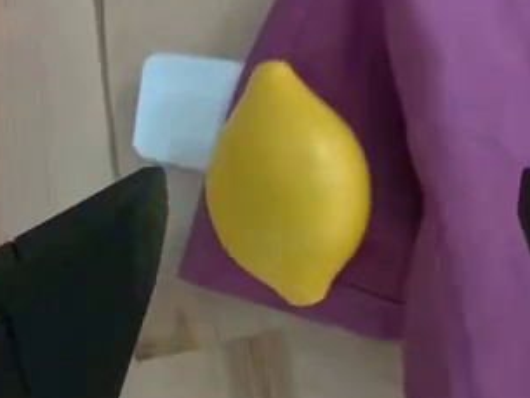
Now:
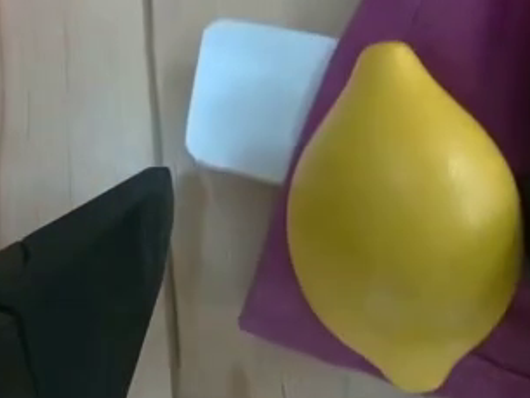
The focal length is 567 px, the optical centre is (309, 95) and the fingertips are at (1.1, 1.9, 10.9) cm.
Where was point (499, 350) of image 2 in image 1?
[357, 278]
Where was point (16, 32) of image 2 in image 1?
[2, 71]
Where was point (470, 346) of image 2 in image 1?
[337, 268]
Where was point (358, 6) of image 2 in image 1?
[258, 37]
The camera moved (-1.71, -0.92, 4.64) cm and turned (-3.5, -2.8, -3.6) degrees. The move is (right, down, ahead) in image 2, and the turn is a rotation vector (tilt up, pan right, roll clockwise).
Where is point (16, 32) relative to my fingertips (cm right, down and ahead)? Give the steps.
Same point in image 1: (2, 71)
Lens distortion: small
Without the rotation = (2, 71) rotated by (3.5, 2.8, 3.6) degrees = (39, 19)
Shift in x = 39 - 16 = 23 px
Pixels from centre = 39 - 309 = -270 px
Depth = (focal length * move right - pixels from centre * move ahead) / shift = (567 * (-1.71) - (-270) * 4.64) / 23 = (-969.57 - (-1252.8)) / 23 = 283.23 / 23 = 12.3 cm
Right of the camera = (x - centre x) * depth / focal length = (16 - 309) * 12.3 / 567 = -6.4 cm
Down from the camera = (y - centre y) * depth / focal length = (32 - 95) * 12.3 / 567 = -1.4 cm
Offset = (right, down, depth) - fingertips = (-6.4, -1.4, 12.3) - (1.1, 1.9, 10.9) = (-7.5, -3.3, 1.4) cm
Is that point where the fingertips would close? no
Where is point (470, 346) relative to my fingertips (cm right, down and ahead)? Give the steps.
Same point in image 1: (337, 268)
Lens distortion: small
Without the rotation = (337, 268) rotated by (3.5, 2.8, 3.6) degrees = (354, 234)
Shift in x = 354 - 470 = -116 px
Pixels from centre = 354 - 309 = 45 px
Depth = (focal length * move right - pixels from centre * move ahead) / shift = (567 * (-1.71) - 45 * 4.64) / (-116) = (-969.57 - 208.8) / (-116) = -1178.37 / (-116) = 10.2 cm
Right of the camera = (x - centre x) * depth / focal length = (470 - 309) * 10.2 / 567 = 2.9 cm
Down from the camera = (y - centre y) * depth / focal length = (346 - 95) * 10.2 / 567 = 4.5 cm
Offset = (right, down, depth) - fingertips = (2.9, 4.5, 10.2) - (1.1, 1.9, 10.9) = (1.8, 2.6, -0.7) cm
Is that point where the fingertips would close? no
